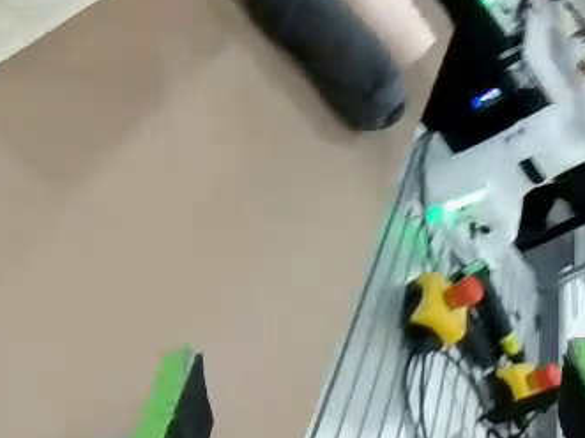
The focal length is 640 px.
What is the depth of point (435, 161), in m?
1.118
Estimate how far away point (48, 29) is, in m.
0.397
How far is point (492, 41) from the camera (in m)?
2.030
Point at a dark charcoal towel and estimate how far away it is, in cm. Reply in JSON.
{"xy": [299, 9], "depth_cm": 59.8}
